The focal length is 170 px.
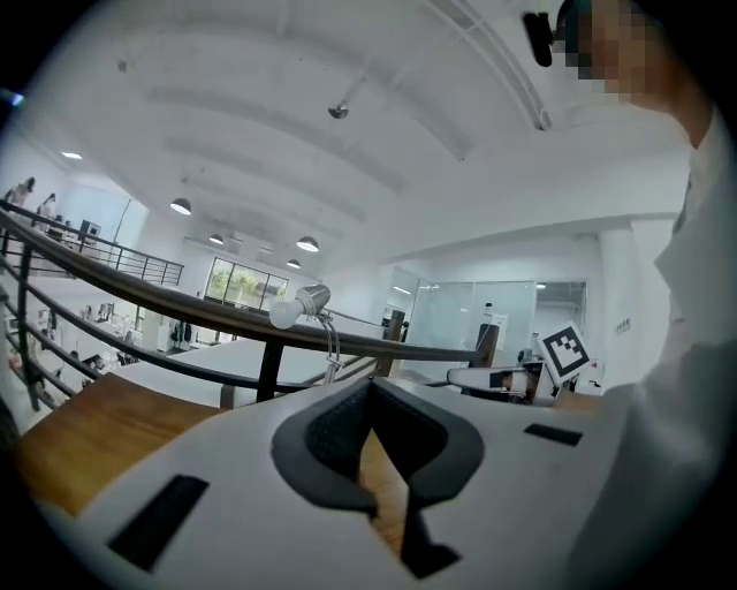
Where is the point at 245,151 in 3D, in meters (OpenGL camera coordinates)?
(-2.430, 2.851, -2.408)

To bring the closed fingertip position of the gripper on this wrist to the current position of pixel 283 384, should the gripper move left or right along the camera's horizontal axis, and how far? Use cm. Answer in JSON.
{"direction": "left", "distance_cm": 31.0}

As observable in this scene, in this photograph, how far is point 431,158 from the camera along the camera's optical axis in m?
2.242

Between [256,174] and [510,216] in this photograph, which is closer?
[510,216]

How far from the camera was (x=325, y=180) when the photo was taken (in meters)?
3.113

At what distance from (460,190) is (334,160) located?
220.2cm

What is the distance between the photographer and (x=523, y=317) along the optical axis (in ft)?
8.124

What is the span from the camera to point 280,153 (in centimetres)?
252.2

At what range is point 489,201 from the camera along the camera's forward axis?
60.87 inches

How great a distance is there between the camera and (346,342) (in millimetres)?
626

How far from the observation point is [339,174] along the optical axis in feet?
9.614

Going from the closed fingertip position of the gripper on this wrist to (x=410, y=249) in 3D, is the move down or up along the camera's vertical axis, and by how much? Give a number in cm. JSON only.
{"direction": "up", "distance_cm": 75.3}

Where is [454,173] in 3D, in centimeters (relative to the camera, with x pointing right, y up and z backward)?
(122.8, 176.4, -205.8)

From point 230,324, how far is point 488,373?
2.022 feet

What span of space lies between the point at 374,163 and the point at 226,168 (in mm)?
3408

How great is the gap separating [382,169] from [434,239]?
1.705 meters

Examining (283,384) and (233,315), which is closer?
(233,315)

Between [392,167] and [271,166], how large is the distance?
2451 mm

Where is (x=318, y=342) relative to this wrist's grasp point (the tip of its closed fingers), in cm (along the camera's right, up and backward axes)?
(-18.1, -10.9, -46.3)

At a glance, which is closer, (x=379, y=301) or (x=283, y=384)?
(x=283, y=384)

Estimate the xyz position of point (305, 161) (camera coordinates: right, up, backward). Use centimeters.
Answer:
(-119.3, 252.7, -270.2)

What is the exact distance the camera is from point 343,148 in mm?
2389

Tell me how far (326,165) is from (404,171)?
1.442 meters

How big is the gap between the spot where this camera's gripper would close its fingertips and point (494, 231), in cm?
196.5

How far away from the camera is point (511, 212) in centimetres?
131.9

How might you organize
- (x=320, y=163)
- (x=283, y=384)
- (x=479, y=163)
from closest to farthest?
(x=283, y=384)
(x=479, y=163)
(x=320, y=163)

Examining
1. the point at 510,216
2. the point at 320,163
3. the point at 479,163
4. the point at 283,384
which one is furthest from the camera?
the point at 320,163
